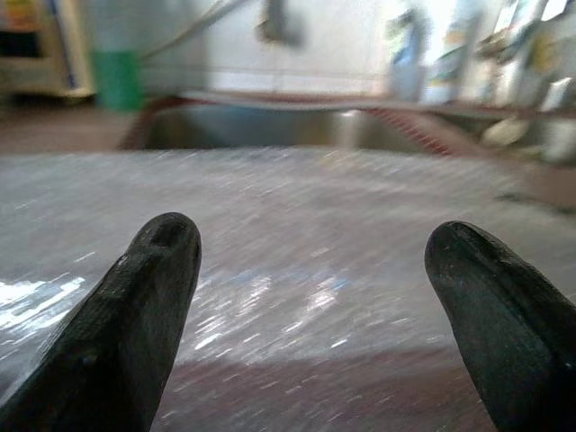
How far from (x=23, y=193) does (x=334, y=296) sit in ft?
0.786

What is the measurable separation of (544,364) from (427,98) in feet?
2.461

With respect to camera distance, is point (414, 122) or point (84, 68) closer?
point (84, 68)

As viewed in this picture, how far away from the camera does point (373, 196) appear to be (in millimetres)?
304

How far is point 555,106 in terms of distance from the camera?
801mm

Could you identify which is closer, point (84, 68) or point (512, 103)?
point (84, 68)

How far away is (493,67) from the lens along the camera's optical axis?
75.9cm

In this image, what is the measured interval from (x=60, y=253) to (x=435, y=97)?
71.5 centimetres

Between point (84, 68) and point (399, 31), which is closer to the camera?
point (84, 68)

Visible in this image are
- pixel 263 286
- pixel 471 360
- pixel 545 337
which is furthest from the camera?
pixel 263 286

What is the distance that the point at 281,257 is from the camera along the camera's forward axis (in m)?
0.227

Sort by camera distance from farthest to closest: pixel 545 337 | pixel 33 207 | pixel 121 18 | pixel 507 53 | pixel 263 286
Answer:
pixel 507 53 > pixel 121 18 > pixel 33 207 > pixel 263 286 > pixel 545 337

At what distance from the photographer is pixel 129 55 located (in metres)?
0.490

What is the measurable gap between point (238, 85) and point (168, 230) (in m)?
0.673

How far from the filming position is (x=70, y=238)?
0.227 m

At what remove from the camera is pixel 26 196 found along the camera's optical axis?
264 millimetres

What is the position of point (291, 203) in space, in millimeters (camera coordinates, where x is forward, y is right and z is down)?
(285, 1, -10)

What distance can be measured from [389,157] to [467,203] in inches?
3.60

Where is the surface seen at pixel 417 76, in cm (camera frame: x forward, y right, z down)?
(66.7, 23.5, -26.1)

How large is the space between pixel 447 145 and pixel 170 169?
0.398 metres

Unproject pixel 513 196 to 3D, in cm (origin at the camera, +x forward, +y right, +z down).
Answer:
(33.1, 20.5, -1.9)

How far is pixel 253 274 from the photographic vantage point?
0.213m

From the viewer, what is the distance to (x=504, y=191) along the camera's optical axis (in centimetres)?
33.6
